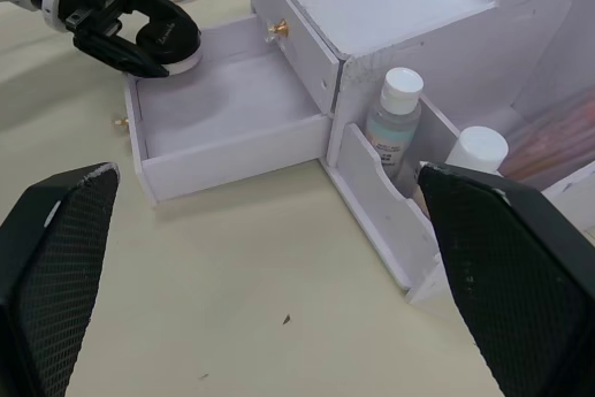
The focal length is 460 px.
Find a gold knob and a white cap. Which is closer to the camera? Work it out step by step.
Gold knob: at (281, 29), depth: about 34.1 cm
White cap: at (404, 83), depth: about 26.5 cm
Comparison: 26.5 < 34.1
Answer: white cap
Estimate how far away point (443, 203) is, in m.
0.094
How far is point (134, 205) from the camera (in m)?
0.344
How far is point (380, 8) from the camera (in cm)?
30.0
